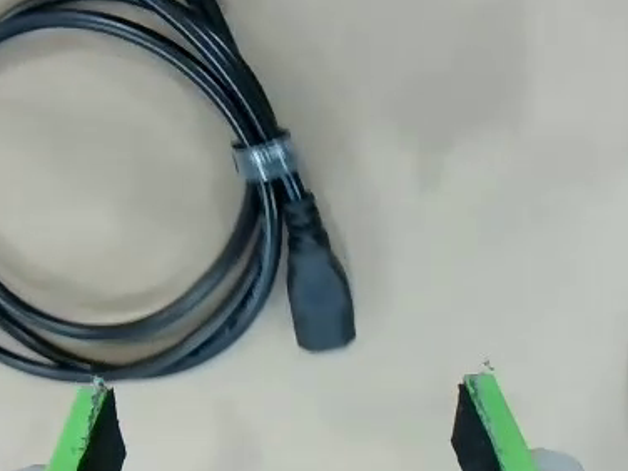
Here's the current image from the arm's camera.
depth of the chunky black plug @ x=318, y=286 (cm) = 20.7
the chunky black plug @ x=318, y=286 aperture needed (cm) = 1.9
